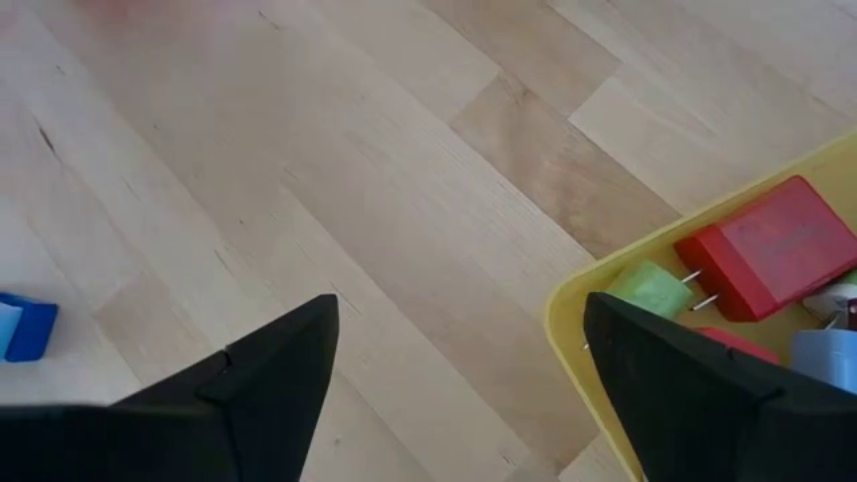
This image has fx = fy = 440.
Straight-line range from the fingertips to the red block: 15.9 cm.
